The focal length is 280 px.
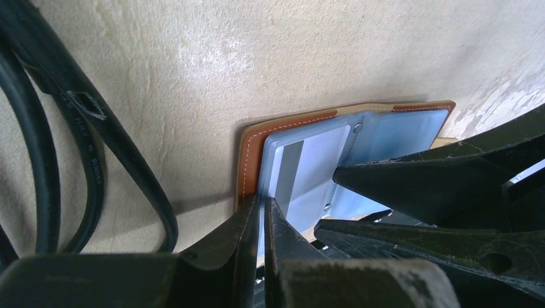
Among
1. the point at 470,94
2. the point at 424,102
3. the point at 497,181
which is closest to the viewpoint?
the point at 497,181

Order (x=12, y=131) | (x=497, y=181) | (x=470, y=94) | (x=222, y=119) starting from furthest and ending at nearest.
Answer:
(x=470, y=94) > (x=497, y=181) > (x=222, y=119) > (x=12, y=131)

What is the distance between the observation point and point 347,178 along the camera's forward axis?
0.177 metres

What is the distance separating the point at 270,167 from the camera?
0.454 ft

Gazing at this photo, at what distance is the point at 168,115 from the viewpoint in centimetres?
10.3

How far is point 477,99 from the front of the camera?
25.3cm

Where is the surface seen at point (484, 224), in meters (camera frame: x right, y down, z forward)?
(0.112, 0.037, 0.147)

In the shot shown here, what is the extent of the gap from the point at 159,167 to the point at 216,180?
0.030 metres

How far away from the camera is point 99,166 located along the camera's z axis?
0.309 ft

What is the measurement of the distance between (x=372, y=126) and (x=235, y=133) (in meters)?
0.089

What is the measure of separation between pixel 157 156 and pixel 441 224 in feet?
0.564

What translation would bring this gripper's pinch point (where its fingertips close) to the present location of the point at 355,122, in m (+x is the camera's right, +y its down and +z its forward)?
(0.054, -0.044, 0.014)

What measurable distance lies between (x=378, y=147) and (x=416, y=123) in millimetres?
33

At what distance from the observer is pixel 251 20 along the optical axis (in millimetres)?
98

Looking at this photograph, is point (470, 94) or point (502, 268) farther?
point (470, 94)

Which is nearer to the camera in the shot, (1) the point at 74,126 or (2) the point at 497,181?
(1) the point at 74,126

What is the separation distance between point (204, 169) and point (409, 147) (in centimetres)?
14.8

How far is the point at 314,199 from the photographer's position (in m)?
0.185

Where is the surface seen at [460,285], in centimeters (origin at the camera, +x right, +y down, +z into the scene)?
(8.3, 5.8, 12.3)

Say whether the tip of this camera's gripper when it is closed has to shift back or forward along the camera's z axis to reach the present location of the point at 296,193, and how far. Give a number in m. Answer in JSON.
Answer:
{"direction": "forward", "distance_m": 0.019}

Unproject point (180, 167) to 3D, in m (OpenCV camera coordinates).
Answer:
(-0.042, 0.005, 0.120)

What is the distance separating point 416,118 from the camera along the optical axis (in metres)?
0.185

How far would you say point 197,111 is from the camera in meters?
0.108

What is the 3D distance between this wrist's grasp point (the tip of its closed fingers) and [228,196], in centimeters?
1.8

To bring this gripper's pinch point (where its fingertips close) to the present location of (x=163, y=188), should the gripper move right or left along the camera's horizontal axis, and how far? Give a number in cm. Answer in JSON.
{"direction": "left", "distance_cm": 4.2}

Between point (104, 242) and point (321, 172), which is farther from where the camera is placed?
point (321, 172)

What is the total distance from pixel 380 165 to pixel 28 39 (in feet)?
0.515
